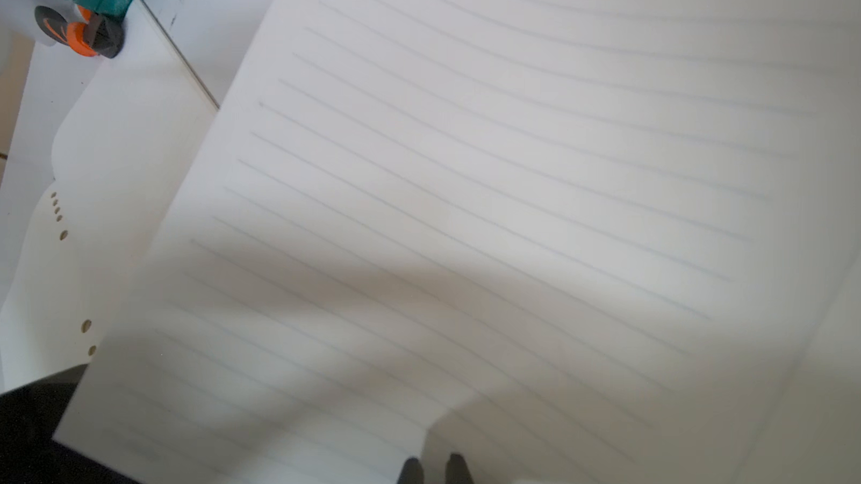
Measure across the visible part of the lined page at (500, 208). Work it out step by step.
Real size ≈ 18.0 cm
Endpoints: (237, 75), (796, 359)
Size in the image = sqrt((796 - 237)^2 + (359 - 75)^2) = 627 px
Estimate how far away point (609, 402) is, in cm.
8.2
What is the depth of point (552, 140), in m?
0.09
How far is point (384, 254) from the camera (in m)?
0.11
